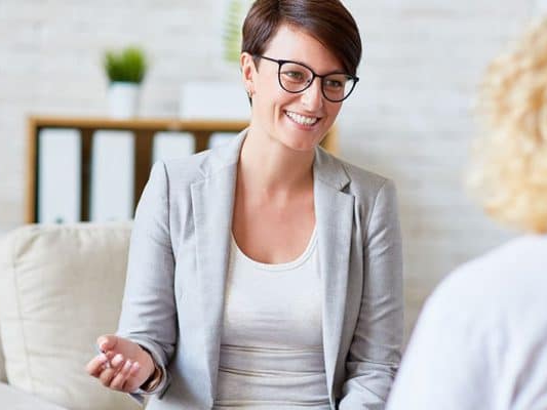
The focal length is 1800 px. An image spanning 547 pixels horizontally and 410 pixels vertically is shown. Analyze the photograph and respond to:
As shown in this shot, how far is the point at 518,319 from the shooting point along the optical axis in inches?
61.1

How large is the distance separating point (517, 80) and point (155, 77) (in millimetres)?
4314

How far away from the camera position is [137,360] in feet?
9.40

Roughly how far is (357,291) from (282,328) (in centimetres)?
16

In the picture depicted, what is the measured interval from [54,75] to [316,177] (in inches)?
110

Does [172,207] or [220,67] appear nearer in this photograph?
[172,207]

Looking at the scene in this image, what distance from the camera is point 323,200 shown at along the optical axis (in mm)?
3137

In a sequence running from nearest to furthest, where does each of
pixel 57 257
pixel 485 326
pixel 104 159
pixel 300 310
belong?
pixel 485 326 < pixel 300 310 < pixel 57 257 < pixel 104 159

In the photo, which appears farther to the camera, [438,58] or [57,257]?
[438,58]

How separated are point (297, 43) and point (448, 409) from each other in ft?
4.87

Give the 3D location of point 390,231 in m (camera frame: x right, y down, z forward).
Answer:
(0.20, 0.05, 3.15)

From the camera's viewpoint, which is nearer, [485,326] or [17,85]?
[485,326]

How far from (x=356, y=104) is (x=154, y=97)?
2.21 feet

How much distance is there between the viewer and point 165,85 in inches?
233

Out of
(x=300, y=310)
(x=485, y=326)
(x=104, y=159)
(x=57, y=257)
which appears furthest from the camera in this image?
(x=104, y=159)

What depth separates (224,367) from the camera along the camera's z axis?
3.05 meters

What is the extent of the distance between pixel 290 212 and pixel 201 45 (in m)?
2.79

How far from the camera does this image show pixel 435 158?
6108 millimetres

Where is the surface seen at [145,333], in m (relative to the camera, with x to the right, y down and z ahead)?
(-0.22, 0.22, 3.03)

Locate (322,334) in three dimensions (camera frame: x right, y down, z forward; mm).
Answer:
(83, 219, 3032)

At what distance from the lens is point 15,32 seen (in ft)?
19.1

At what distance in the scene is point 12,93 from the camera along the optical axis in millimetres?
5847

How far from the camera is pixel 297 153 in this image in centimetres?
316
